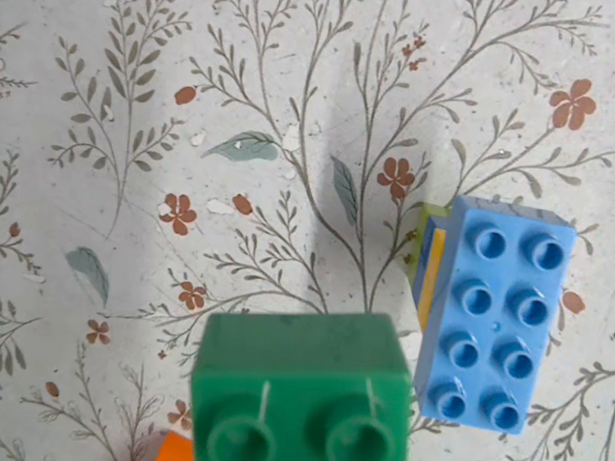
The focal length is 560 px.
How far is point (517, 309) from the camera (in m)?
0.16
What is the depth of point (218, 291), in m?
0.25
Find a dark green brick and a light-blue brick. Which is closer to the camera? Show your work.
Dark green brick: at (295, 408), depth ≈ 7.4 cm
Light-blue brick: at (496, 316), depth ≈ 16.6 cm
Depths: 7.4 < 16.6
Closer to the camera: dark green brick
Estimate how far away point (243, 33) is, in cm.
22.7
